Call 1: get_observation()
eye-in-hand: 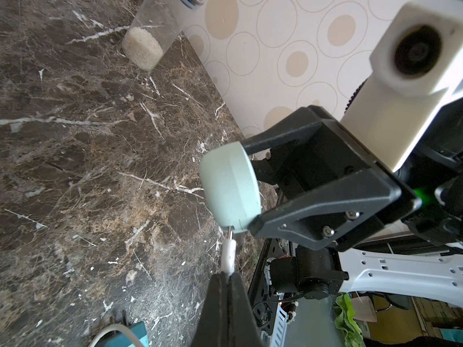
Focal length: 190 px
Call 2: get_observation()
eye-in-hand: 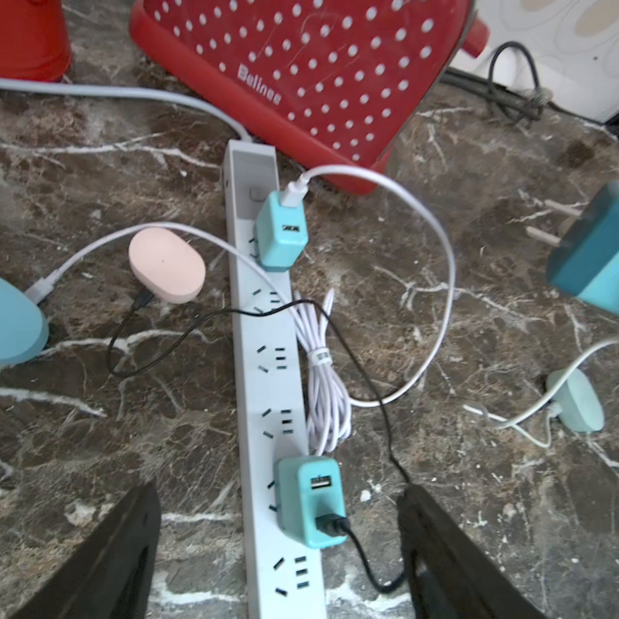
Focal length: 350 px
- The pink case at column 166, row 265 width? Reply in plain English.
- To grasp the pink case at column 166, row 265, the gripper must open about 4.4 centimeters.
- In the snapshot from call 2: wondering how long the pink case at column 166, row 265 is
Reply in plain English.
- The longest visible dimension of the pink case at column 166, row 265 is 6.2 centimeters.
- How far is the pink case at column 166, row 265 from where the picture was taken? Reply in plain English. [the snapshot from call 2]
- Measured from the camera, the pink case at column 166, row 265 is 25.7 centimeters away.
